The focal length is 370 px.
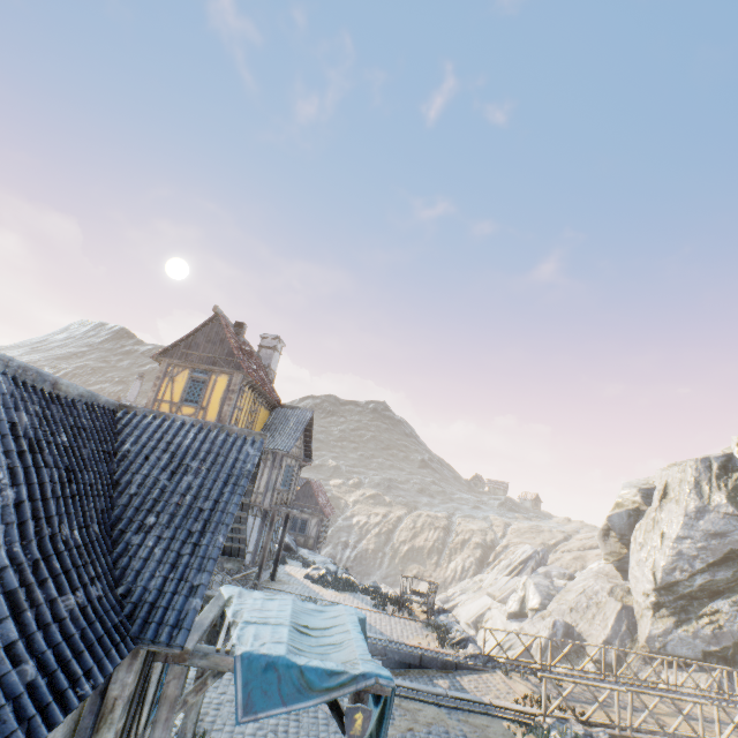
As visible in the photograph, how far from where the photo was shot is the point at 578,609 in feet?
111

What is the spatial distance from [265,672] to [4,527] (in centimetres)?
402

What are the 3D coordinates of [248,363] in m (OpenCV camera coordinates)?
(-6.27, -0.27, 19.20)

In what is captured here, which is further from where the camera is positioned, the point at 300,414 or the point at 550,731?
the point at 300,414

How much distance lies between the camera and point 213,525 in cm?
606

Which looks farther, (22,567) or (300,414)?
(300,414)

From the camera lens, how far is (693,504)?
26.7 m

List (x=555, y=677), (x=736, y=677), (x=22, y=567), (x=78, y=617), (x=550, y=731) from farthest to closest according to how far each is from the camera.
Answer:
1. (x=736, y=677)
2. (x=555, y=677)
3. (x=550, y=731)
4. (x=78, y=617)
5. (x=22, y=567)

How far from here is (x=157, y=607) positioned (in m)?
4.95

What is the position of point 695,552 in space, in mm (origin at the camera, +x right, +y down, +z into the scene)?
(22605, 12718, 25516)

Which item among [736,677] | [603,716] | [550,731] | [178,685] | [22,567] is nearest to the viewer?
[22,567]

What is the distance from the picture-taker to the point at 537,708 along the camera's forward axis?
39.6ft

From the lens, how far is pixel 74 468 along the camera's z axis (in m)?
5.27

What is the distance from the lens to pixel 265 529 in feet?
66.6

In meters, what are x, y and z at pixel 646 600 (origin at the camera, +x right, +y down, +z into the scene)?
(20.71, 17.27, 27.56)

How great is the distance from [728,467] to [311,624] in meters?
34.3

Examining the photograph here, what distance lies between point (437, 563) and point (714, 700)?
45.8m

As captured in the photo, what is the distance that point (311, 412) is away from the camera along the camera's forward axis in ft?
76.0

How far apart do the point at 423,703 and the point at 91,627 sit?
1139cm

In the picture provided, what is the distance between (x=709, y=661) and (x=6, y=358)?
37283mm

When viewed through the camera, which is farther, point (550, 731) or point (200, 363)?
point (200, 363)

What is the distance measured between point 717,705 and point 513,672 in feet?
20.9

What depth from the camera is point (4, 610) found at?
10.7 ft
